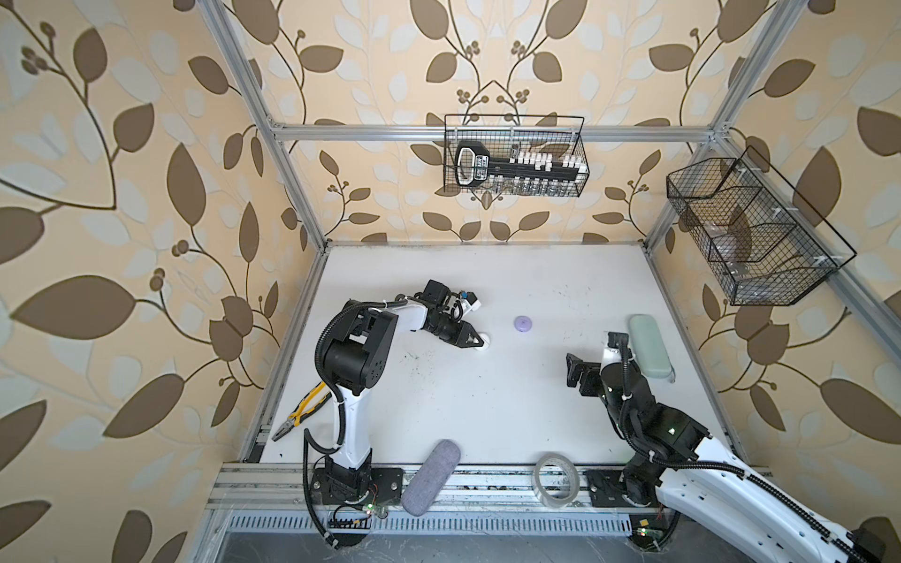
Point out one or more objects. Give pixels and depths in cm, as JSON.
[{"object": "purple earbud charging case", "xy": [523, 323], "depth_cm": 100.0}, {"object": "clear tape roll", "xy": [547, 500], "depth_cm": 70.9}, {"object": "grey fabric glasses case", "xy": [440, 463], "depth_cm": 75.2}]
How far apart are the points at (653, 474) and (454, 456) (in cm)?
39.7
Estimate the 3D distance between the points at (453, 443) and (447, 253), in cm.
62.3
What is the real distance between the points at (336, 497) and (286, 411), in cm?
28.4
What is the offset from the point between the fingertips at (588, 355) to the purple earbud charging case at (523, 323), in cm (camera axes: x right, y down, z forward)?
-11.5, -4.6, 20.9
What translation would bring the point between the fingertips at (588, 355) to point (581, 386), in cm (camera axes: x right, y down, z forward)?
-4.7, 4.2, -9.0
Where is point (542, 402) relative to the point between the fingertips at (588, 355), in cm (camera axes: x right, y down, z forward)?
-8.6, 14.1, 9.2
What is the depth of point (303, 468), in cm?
76.2
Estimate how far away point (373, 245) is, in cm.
122.4
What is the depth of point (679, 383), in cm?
90.2
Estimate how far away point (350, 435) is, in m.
0.606
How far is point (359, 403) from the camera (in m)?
0.585
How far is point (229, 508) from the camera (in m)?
0.733
